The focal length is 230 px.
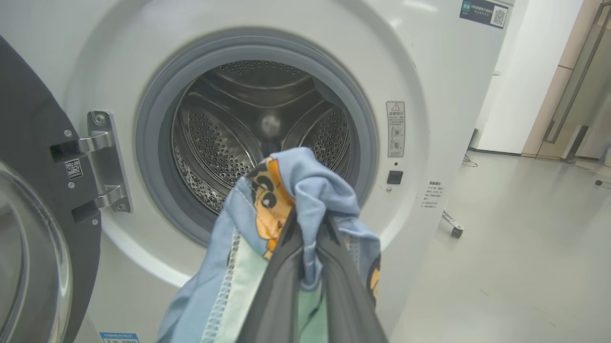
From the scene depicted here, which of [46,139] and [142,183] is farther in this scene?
[142,183]

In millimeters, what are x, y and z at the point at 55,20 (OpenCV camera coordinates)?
(-268, -173, 227)

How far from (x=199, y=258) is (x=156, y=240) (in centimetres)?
7.3

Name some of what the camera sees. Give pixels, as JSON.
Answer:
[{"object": "drum", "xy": [267, 124]}]

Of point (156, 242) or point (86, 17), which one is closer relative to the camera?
point (86, 17)

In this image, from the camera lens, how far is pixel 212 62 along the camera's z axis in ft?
0.91

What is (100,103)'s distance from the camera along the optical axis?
0.896 feet

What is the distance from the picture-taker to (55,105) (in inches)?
8.74

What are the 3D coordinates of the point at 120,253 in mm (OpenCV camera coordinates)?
(-283, 108, 345)

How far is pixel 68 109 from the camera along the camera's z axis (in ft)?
0.87

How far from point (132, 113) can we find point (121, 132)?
0.03 metres

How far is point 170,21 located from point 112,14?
2.32 inches

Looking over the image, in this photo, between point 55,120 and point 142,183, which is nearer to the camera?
point 55,120

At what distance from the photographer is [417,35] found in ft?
0.86

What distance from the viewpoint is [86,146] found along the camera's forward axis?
26.3cm

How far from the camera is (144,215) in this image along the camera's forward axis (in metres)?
0.34

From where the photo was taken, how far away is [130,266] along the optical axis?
0.35 metres

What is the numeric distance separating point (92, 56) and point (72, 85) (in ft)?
0.14
